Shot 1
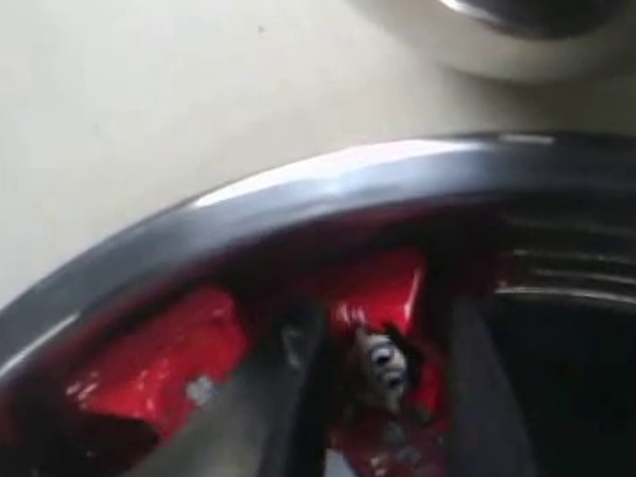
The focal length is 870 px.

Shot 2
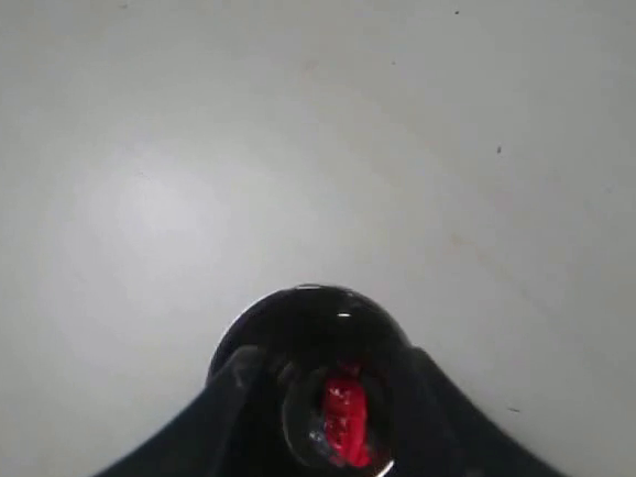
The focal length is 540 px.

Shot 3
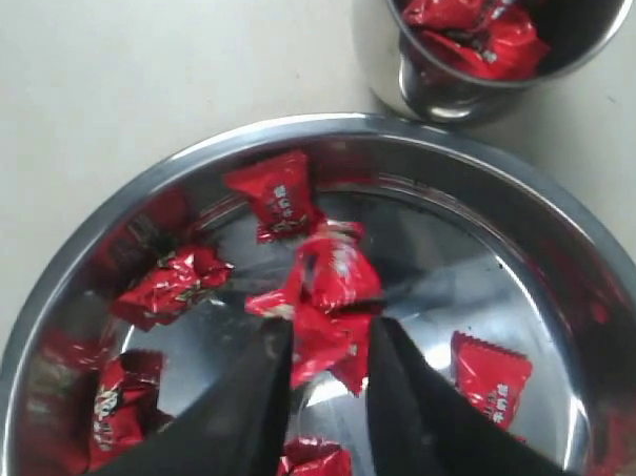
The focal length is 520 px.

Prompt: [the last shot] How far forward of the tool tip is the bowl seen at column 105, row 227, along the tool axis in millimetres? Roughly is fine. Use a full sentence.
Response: In the gripper's forward direction, the gap from the tips to the bowl seen at column 105, row 227 measures 55 mm.

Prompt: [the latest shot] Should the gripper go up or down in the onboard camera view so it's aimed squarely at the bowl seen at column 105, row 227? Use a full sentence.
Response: In image space, the end effector points at the bowl seen at column 105, row 227 after moving up.

